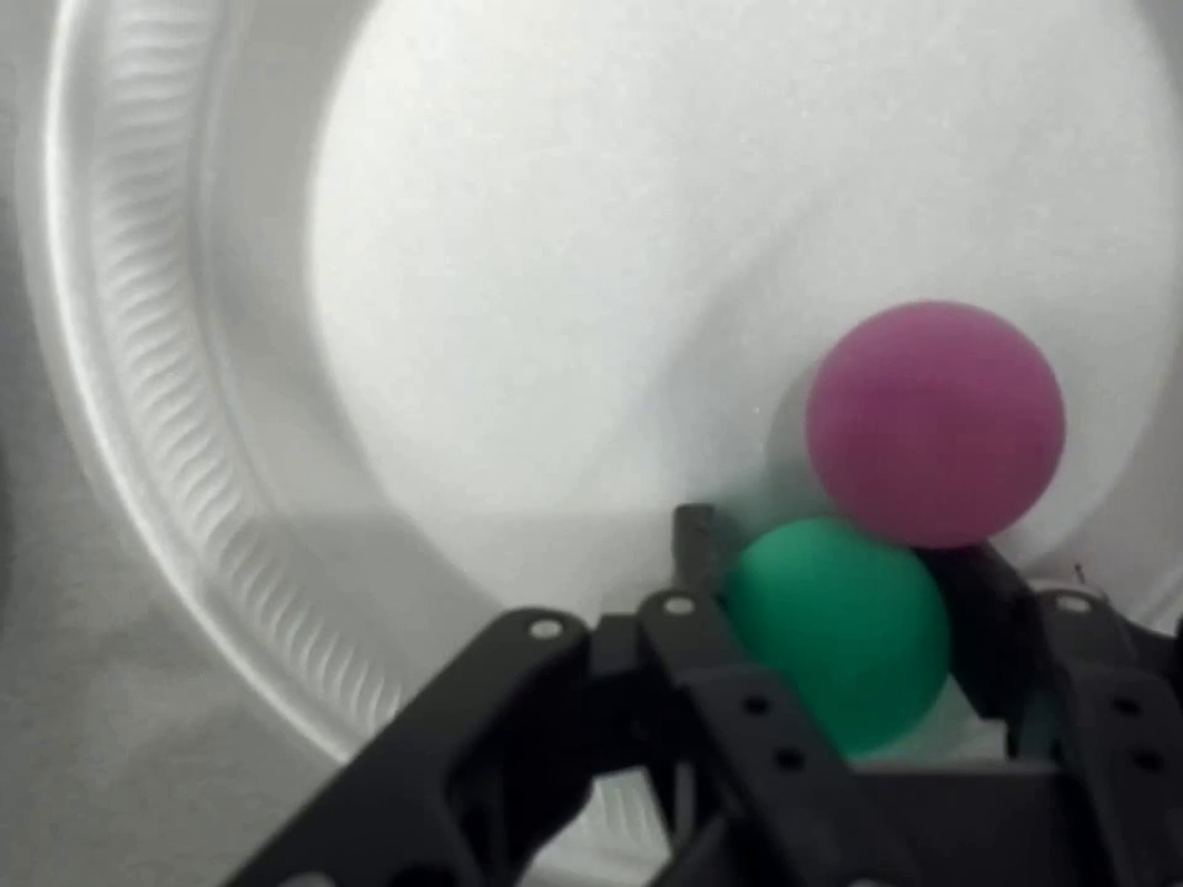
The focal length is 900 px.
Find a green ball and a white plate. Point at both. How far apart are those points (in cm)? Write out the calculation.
Green ball: pixel (837, 652), depth ≈ 14.3 cm
White plate: pixel (593, 245), depth ≈ 16.3 cm
Gap across the image ≈ 7.9 cm
Depth gap = 16.3 - 14.3 = 2.0 cm
Total distance = √(gap across the image² + depth gap²) = √(7.9² + 2.0²) = 8.1 cm
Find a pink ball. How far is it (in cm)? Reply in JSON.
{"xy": [935, 424], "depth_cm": 13.4}
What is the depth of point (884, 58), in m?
0.151
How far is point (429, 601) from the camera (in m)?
0.179
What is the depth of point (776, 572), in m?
0.149
